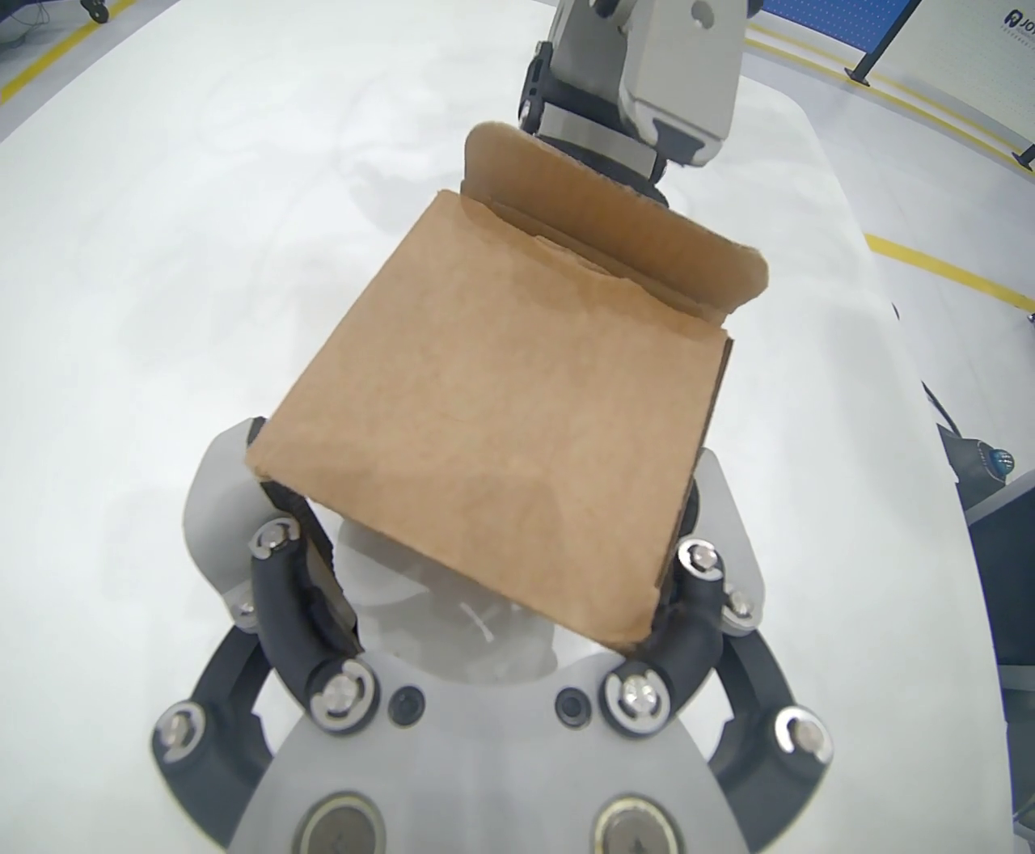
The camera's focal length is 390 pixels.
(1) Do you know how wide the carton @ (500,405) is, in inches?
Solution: 3.3
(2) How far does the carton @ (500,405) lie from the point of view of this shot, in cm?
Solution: 8.1
